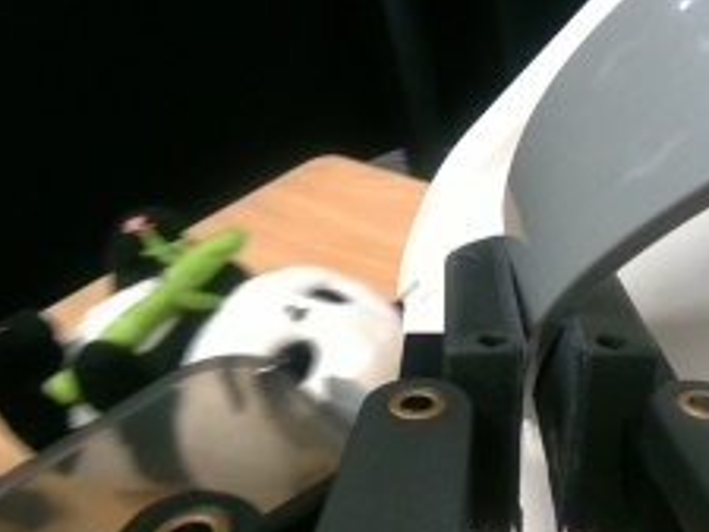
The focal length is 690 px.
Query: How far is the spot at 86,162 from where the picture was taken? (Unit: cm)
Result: Roughly 115.8 cm.
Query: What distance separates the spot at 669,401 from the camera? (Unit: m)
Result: Roughly 0.067 m.
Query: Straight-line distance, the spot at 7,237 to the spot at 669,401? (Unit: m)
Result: Roughly 1.191 m.
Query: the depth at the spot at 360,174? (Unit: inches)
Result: Roughly 27.6 in.
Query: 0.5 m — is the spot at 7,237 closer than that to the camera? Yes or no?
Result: No.
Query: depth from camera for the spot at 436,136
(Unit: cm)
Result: Roughly 154.1 cm.
